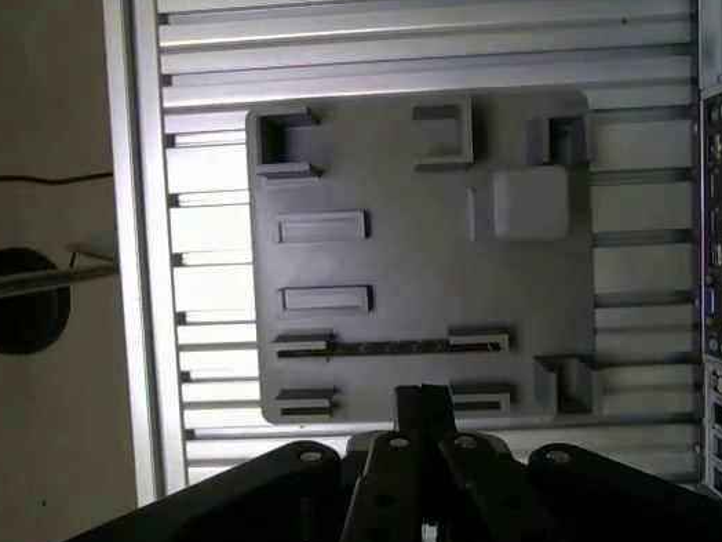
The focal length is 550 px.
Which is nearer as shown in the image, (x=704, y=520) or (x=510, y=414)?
(x=704, y=520)

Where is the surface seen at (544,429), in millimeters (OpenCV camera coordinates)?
(120, 103, 353)

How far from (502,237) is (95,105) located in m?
1.163

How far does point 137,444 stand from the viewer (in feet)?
1.232

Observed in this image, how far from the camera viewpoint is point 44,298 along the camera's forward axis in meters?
1.161

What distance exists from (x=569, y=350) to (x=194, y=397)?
0.817ft

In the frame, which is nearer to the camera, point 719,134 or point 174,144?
point 719,134

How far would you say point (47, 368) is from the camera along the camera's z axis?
119.8 centimetres

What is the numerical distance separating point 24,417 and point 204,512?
4.459 feet

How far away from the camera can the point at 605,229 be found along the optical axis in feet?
1.119

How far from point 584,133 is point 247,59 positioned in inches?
8.48

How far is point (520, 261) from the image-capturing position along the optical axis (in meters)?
0.341

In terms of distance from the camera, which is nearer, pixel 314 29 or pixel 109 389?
pixel 314 29

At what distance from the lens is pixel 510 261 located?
342mm

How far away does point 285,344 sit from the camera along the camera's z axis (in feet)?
1.097

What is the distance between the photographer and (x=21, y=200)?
118.1 centimetres

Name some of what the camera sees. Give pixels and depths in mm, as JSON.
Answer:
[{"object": "grey fixture plate", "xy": [392, 254], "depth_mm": 346}, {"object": "slatted aluminium table", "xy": [419, 18], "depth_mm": 341}, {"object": "beige floor", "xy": [19, 87], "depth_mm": 1159}]

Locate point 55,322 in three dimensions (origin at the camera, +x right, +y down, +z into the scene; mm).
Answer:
(-647, 108, 1170)
